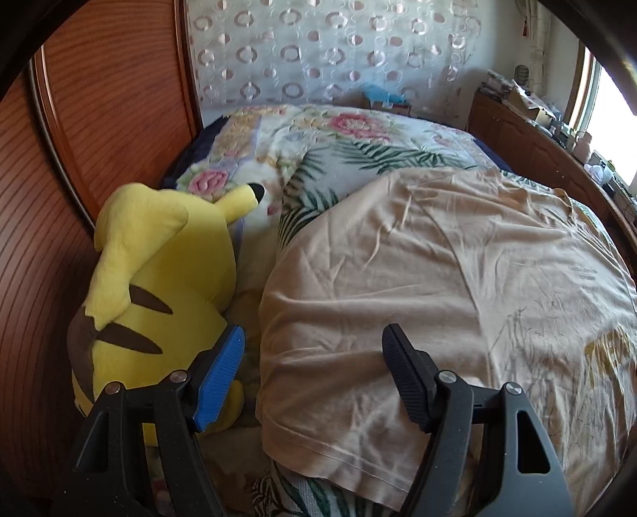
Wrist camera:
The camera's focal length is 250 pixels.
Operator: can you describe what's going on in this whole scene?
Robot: a gripper with two black jaws, one with a blue pad, is pointed at a bed with floral and leafy bedding. a yellow plush with brown stripes lies on the left by a wooden panel, and a wrinkled beige cloth is spread over the right side. behind the bed there's a wall or curtain with a ring pattern, and a wooden cabinet with clutter on top sits by a bright window.
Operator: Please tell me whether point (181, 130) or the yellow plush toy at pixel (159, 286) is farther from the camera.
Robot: point (181, 130)
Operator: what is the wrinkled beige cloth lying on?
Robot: the bed with the floral bedding
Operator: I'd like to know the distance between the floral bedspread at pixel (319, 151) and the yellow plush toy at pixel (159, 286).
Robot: roughly 9.5 in
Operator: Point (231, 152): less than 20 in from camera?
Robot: no
